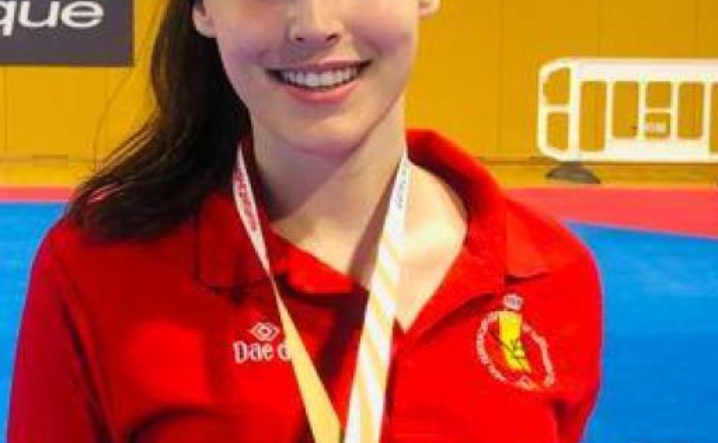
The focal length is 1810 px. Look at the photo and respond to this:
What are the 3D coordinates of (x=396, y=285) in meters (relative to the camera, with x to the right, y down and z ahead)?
(0.04, 0.06, 1.78)

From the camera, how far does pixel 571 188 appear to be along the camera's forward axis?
15037 mm

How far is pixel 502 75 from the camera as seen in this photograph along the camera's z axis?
17423 millimetres

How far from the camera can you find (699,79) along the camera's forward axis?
619 inches

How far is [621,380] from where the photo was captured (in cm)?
758

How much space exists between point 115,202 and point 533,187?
43.9ft

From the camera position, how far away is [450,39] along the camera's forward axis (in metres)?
17.3

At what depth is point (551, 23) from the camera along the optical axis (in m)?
17.4

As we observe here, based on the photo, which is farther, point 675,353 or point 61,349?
point 675,353

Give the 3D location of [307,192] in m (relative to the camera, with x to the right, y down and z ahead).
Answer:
(-0.05, -0.03, 1.89)

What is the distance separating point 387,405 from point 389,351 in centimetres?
7

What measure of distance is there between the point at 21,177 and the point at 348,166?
14116 millimetres

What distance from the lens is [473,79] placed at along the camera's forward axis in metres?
17.4

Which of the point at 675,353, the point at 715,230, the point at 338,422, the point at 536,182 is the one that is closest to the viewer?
the point at 338,422

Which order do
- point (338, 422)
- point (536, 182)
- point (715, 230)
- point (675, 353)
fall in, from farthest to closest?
point (536, 182) → point (715, 230) → point (675, 353) → point (338, 422)

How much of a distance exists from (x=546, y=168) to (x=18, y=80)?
5.01m

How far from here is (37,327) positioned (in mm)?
1786

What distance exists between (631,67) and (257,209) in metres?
13.9

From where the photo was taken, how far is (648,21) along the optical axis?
17.5 meters

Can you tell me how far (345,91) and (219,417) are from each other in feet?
1.12

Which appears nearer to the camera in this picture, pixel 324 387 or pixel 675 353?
pixel 324 387

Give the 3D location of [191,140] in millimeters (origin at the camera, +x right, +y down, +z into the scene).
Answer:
(-180, -87, 1949)

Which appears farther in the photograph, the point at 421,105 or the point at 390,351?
the point at 421,105
